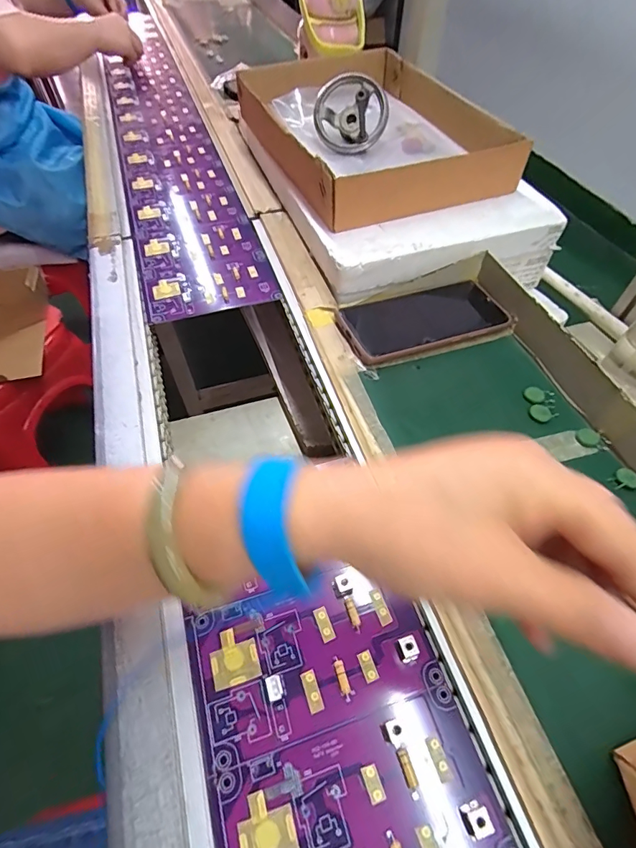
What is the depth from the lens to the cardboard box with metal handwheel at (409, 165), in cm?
55.6
